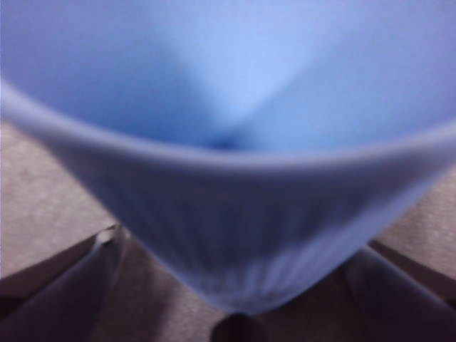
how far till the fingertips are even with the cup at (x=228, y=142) 2.7 cm
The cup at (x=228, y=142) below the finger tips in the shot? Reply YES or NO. NO
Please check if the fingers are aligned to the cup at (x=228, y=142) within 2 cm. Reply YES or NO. NO
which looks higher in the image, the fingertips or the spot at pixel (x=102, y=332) the fingertips
